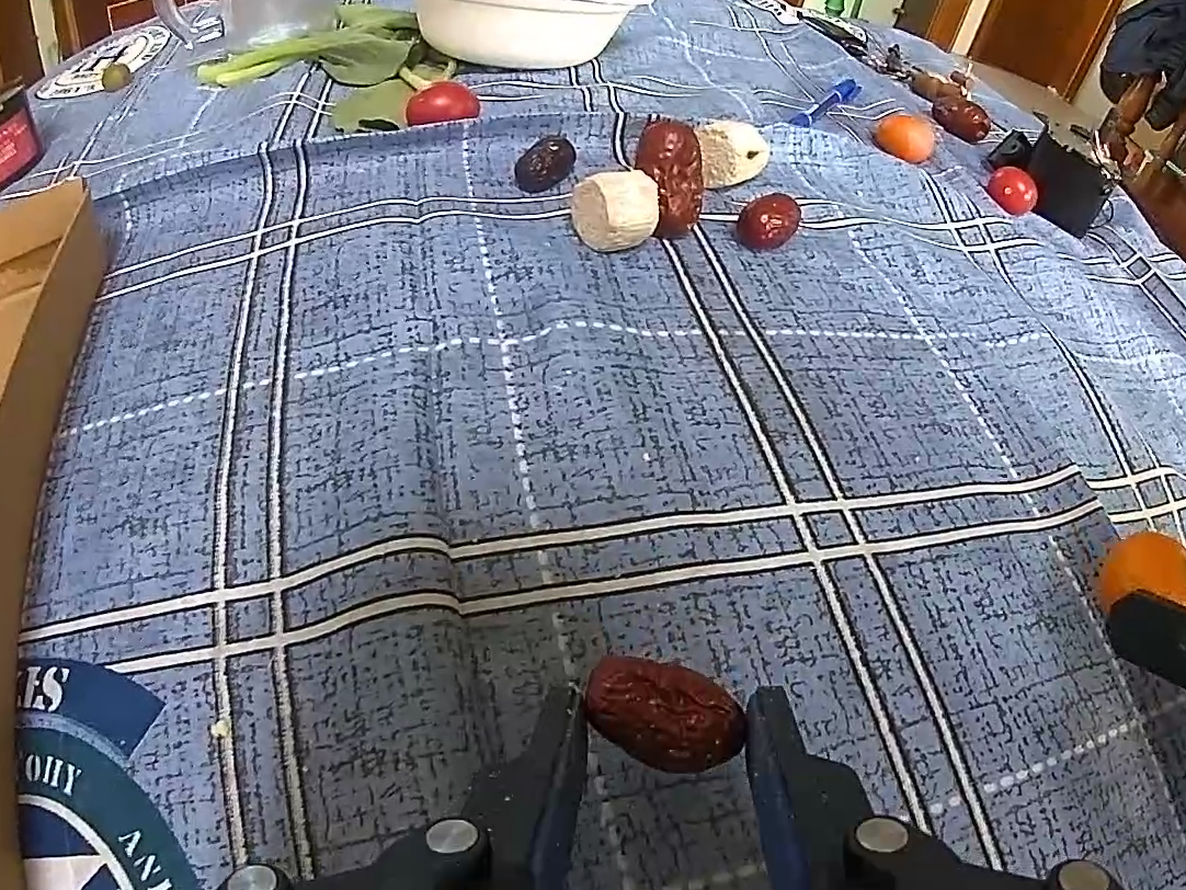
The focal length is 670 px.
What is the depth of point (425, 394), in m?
0.178
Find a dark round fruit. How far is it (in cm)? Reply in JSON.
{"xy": [545, 164], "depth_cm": 23.6}
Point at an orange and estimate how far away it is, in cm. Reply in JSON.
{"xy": [1148, 560], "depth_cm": 14.6}
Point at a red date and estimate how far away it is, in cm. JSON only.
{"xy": [672, 719], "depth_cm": 11.4}
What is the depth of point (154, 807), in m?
0.108
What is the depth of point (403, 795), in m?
0.124
